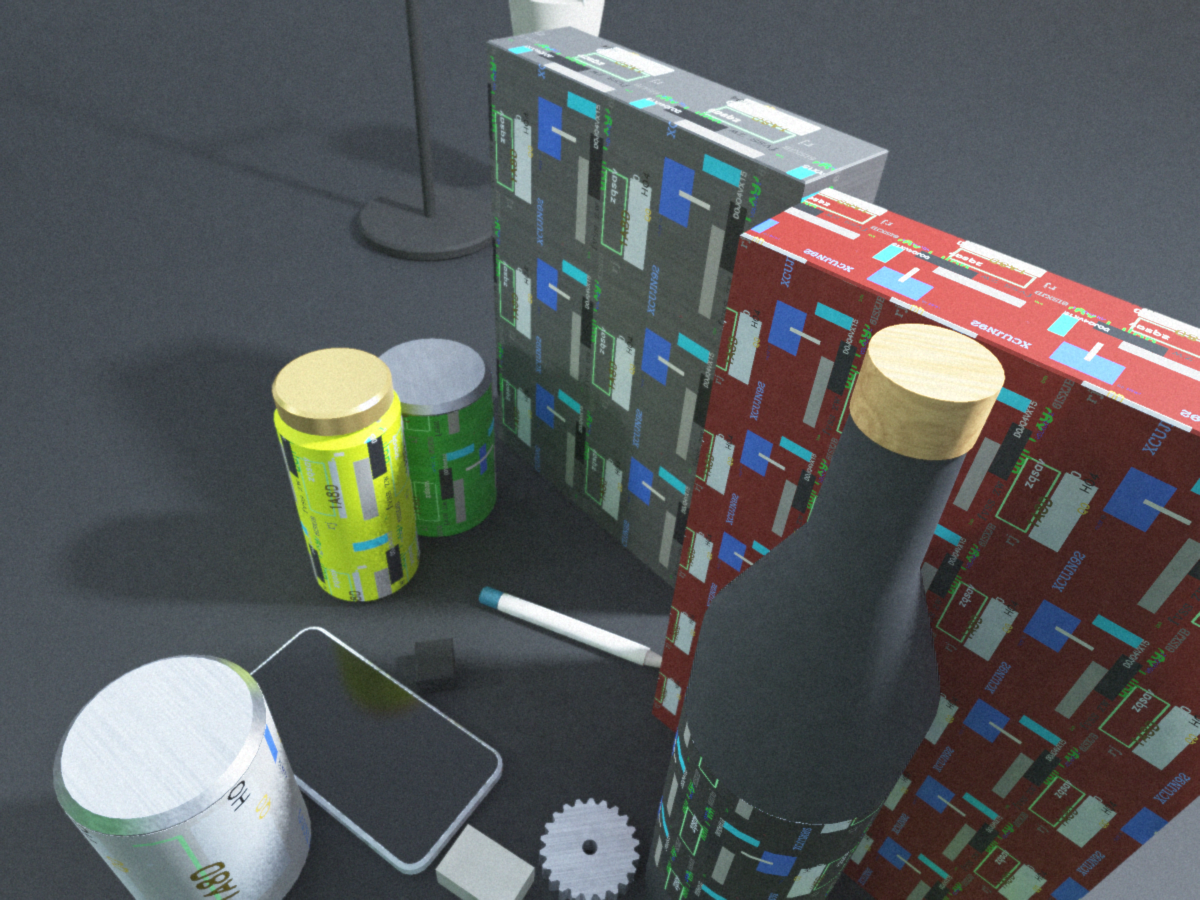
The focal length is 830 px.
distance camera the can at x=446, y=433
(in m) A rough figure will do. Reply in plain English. Around 0.48 m.
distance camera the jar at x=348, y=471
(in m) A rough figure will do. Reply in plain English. Around 0.42 m.
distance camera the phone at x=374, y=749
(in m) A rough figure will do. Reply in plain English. Around 0.42 m.
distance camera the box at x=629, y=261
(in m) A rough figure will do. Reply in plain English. Around 0.42 m.
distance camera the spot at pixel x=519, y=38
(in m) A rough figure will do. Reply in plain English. Around 0.44 m.
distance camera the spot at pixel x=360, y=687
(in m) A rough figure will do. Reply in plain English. Around 0.45 m.
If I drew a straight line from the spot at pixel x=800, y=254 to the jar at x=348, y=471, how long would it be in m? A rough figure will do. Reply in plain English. I get 0.26 m.
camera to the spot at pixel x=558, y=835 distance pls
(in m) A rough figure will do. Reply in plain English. Its depth is about 0.39 m.
